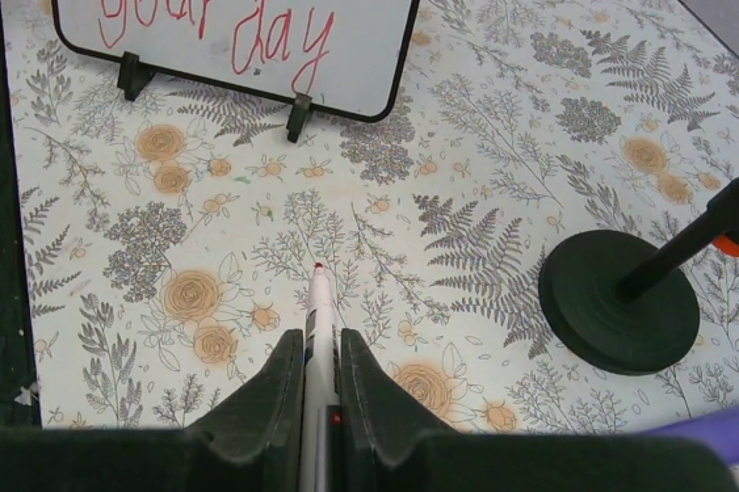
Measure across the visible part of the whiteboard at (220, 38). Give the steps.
Real size ≈ 28.9 cm
Endpoints: (61, 38), (408, 38)
Size in pixels = 408 − 61 = 347 px
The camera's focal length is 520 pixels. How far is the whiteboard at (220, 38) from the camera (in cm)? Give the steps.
Depth = focal length × real size ÷ size in pixels = 520 × 28.9 ÷ 347 = 43.3 cm
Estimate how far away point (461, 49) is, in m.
0.510
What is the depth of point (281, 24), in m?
0.411
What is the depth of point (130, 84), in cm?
43.1
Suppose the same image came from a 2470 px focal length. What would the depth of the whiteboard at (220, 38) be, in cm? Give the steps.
Depth = focal length × real size ÷ size in pixels = 2470 × 28.9 ÷ 347 = 205.7 cm
